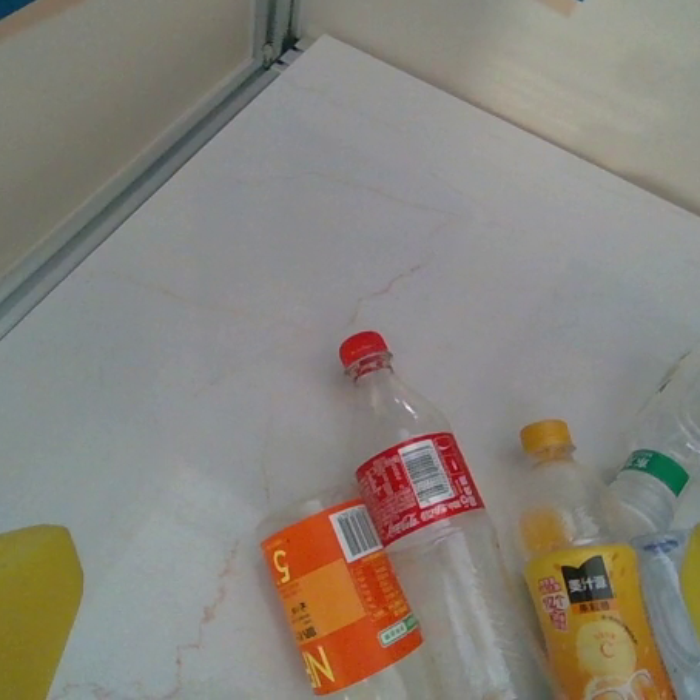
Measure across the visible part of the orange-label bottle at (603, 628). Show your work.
Actual span: about 5.3 cm
Edge pixels: (546, 644), (647, 616)
Apparent span = sqrt((647 - 546)^2 + (644 - 616)^2) = 105 px
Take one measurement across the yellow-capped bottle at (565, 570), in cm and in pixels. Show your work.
Actual span: about 5.7 cm
Edge pixels: (528, 581), (632, 553)
Apparent span = sqrt((632 - 528)^2 + (581 - 553)^2) = 108 px
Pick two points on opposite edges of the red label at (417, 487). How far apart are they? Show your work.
Actual span: about 4.3 cm
Edge pixels: (401, 445), (431, 522)
Apparent span = sqrt((431 - 401)^2 + (522 - 445)^2) = 83 px
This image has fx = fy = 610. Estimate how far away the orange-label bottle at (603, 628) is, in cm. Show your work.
Depth = focal length * actual span / apparent span = 610 * 5.3 / 105 = 30.8 cm
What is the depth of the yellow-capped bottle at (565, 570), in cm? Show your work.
Depth = focal length * actual span / apparent span = 610 * 5.7 / 108 = 32.2 cm
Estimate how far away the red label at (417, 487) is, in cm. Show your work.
Depth = focal length * actual span / apparent span = 610 * 4.3 / 83 = 31.6 cm
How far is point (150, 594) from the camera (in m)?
0.318
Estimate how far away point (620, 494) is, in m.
0.369
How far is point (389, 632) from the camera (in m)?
0.279
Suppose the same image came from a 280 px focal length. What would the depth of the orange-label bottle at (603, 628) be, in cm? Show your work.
Depth = focal length * actual span / apparent span = 280 * 5.3 / 105 = 14.1 cm
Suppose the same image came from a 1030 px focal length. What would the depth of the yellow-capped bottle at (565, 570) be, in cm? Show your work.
Depth = focal length * actual span / apparent span = 1030 * 5.7 / 108 = 54.4 cm
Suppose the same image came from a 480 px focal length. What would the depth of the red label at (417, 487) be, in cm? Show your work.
Depth = focal length * actual span / apparent span = 480 * 4.3 / 83 = 24.9 cm
